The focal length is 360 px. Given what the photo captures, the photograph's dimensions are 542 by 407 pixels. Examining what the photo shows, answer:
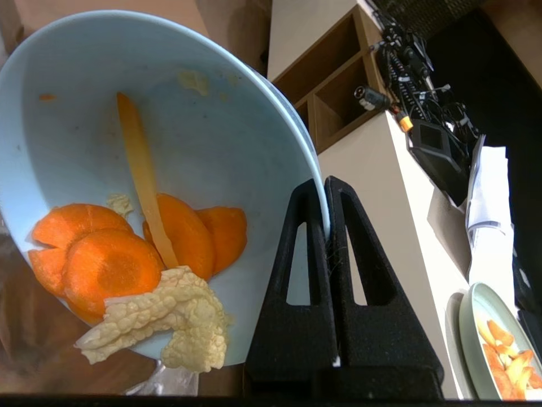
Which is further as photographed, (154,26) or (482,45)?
(482,45)

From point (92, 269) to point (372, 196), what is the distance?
0.422m

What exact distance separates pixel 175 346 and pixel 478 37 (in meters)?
1.230

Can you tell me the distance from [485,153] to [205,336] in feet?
1.962

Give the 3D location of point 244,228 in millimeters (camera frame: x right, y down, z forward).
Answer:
(-12, 11, 161)

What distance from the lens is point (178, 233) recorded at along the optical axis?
15.3 cm

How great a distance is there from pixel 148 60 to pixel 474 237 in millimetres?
433

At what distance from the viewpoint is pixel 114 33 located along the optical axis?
10.9cm

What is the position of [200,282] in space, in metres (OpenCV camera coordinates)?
(-0.029, 0.032, 0.150)

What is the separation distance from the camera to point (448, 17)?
1.104 meters

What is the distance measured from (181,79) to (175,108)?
0.046 ft

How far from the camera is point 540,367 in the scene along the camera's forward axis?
427 millimetres

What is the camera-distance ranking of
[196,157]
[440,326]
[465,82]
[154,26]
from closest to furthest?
[154,26], [196,157], [440,326], [465,82]

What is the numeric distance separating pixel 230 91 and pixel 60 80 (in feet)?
0.181

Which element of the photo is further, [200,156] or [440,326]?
[440,326]

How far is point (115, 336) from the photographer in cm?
13.5

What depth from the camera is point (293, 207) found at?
0.113 metres

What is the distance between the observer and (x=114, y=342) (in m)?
0.137

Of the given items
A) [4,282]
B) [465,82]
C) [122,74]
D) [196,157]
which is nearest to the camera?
[122,74]

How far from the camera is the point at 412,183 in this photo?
0.487m

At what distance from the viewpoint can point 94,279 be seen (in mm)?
138

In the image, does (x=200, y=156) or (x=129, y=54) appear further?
(x=200, y=156)

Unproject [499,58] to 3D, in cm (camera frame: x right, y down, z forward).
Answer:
(63.1, -40.0, 95.8)
